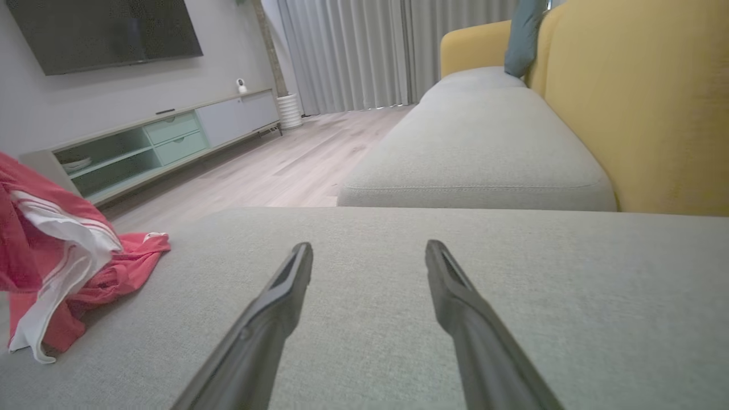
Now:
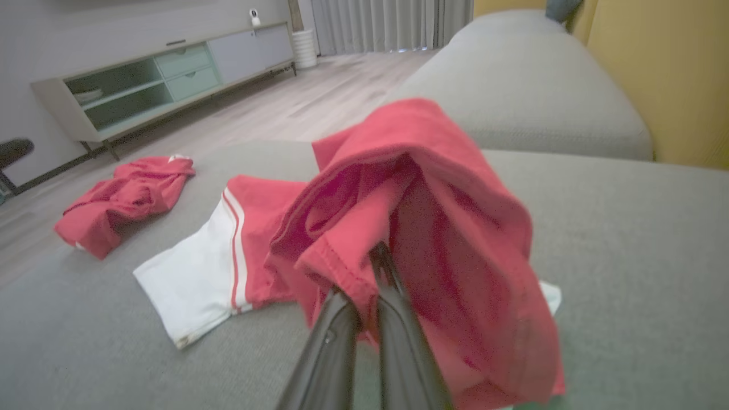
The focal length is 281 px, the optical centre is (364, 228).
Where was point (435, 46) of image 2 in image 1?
[410, 103]
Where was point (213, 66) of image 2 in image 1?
[201, 131]
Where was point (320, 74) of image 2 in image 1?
[305, 133]
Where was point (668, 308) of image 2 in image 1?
[634, 382]
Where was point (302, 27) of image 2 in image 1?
[286, 92]
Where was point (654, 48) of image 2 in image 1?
[601, 100]
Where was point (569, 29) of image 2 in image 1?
[527, 83]
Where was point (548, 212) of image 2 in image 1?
[510, 278]
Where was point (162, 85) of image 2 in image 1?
[150, 151]
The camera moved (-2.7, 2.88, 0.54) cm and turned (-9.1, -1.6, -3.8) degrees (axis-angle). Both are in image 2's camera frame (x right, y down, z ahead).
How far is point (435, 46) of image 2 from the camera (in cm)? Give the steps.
In image 1: (410, 103)
Lens distortion: small
Corrected for the turn = (410, 103) rotated by (9.1, 1.6, 3.8) degrees = (433, 48)
Disparity in x = 433 - 435 = -2 px, too small to triangulate
Depth by eye ≈ 323.8 cm
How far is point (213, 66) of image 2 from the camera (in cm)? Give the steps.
In image 1: (201, 131)
Lens distortion: small
Corrected for the turn = (201, 131) rotated by (9.1, 1.6, 3.8) degrees = (208, 68)
Disparity in x = 208 - 213 = -5 px, too small to triangulate
Depth by eye ≈ 214.0 cm
